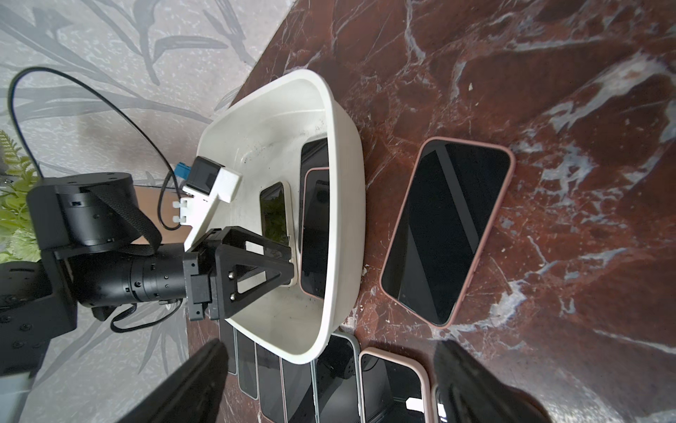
The approach depth from the fingertips to the pink case at (306, 293) is about 169 mm.
The approach depth from the fingertips to the pink-cased phone at (442, 138) is about 160 mm.
The left-right offset of the pink-cased phone at (442, 138) with respect to the end effector is 100 mm right.
